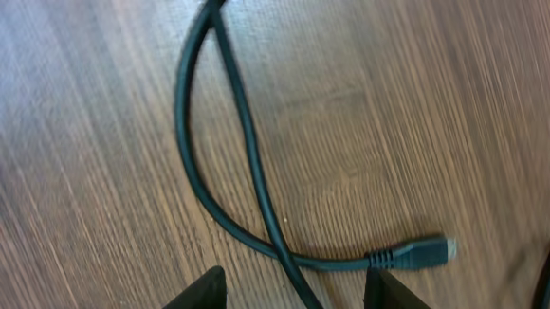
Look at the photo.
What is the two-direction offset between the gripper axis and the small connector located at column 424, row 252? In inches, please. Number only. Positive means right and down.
[2.4, 1.1]
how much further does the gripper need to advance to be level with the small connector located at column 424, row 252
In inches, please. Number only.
1.9
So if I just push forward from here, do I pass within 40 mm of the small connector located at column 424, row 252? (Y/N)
N.
